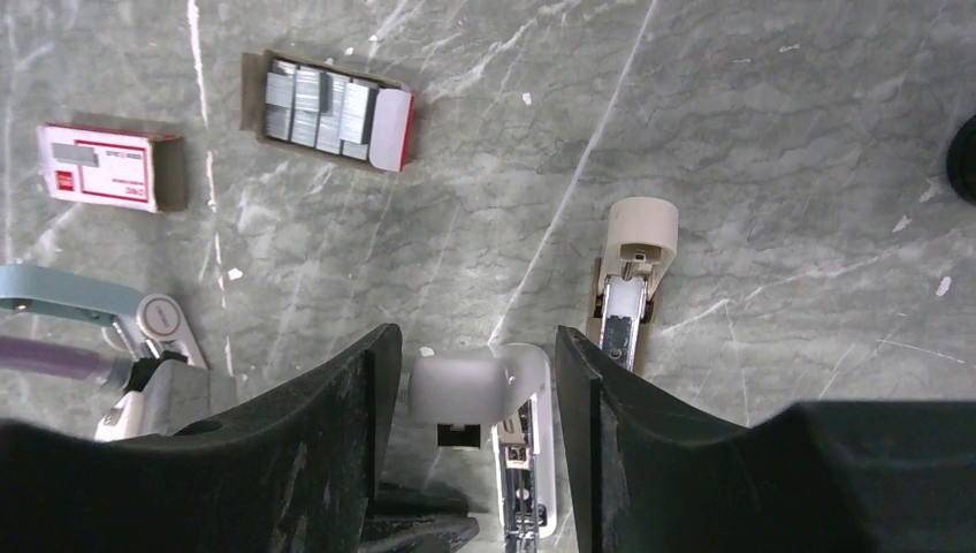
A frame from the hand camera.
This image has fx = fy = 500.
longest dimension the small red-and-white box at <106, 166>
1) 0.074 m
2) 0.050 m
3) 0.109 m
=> 1
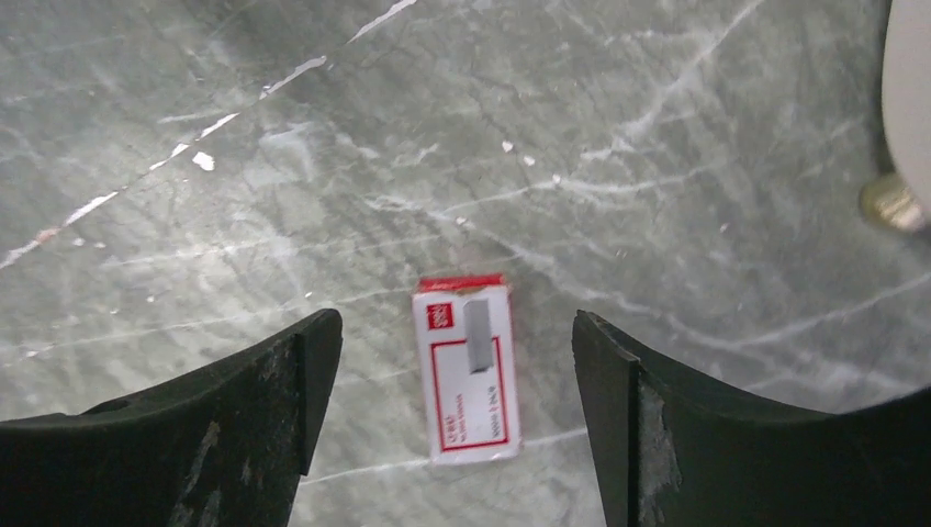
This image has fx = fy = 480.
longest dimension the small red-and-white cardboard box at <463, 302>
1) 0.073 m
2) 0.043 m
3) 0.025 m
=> 1
